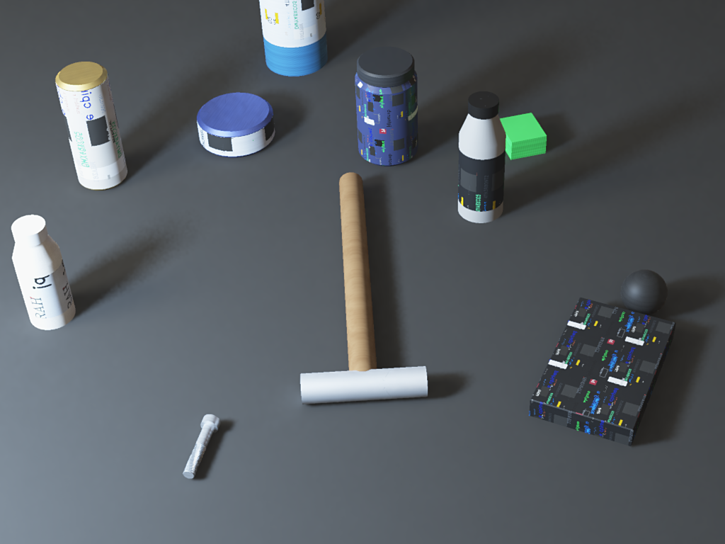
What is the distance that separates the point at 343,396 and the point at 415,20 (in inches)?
26.26

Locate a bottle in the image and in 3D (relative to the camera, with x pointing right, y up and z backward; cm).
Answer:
(481, 160), at (11.8, 11.0, -123.4)

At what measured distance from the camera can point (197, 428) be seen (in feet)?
3.576

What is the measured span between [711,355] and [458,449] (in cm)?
25.6

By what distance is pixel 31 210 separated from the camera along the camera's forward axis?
133.2 centimetres

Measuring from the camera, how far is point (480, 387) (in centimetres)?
111.4

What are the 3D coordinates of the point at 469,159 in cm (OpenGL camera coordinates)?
(10.6, 11.2, -123.8)

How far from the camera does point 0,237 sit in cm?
129.9

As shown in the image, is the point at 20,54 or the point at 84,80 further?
the point at 20,54

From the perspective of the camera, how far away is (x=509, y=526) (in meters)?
0.999

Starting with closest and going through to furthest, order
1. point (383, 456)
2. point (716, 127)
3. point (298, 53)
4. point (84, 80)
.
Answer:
point (383, 456)
point (84, 80)
point (716, 127)
point (298, 53)

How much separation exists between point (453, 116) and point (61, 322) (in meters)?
0.511

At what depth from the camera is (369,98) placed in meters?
1.307

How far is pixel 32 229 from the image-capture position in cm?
113.1

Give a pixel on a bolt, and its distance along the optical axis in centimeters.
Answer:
(201, 444), 106.1 centimeters

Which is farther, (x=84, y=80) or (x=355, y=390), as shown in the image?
(x=84, y=80)

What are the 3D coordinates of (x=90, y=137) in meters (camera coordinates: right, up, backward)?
(-0.283, 0.140, -1.302)

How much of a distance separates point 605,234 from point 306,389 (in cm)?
37.0

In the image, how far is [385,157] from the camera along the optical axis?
1.350 meters
